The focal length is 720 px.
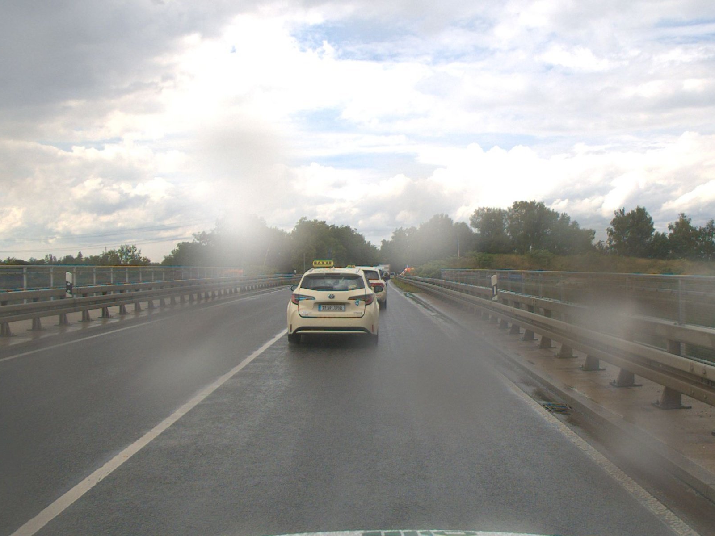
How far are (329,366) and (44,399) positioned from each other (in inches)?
160

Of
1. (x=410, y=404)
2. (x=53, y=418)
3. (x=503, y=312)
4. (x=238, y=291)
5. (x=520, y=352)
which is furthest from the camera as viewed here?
(x=238, y=291)

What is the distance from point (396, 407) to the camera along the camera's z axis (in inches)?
315

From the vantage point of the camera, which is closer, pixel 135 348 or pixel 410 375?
pixel 410 375

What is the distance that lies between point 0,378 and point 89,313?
342 inches

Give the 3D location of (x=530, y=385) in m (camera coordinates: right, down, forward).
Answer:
(2.24, 1.45, 9.28)

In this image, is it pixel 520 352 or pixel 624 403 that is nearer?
pixel 624 403

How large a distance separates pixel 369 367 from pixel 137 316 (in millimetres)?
11642

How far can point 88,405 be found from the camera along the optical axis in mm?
7876

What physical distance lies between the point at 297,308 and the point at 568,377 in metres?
5.42

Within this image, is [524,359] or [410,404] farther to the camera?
[524,359]

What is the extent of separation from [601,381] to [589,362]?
96 centimetres

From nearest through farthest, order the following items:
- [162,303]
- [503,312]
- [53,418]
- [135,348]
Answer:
[53,418] → [135,348] → [503,312] → [162,303]

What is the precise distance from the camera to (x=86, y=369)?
34.8ft

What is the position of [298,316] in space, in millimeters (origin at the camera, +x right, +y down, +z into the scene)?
(-1069, 829, 13099)

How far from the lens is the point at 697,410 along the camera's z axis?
23.0 feet

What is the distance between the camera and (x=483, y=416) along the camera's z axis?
24.4ft

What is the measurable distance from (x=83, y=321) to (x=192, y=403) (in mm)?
11479

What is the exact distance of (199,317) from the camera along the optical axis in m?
21.4

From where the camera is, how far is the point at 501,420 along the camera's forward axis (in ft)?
23.3

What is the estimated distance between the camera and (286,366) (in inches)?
429

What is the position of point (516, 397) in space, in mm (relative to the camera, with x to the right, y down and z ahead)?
(1856, 1445, 8381)

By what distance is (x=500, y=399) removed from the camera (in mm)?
8393
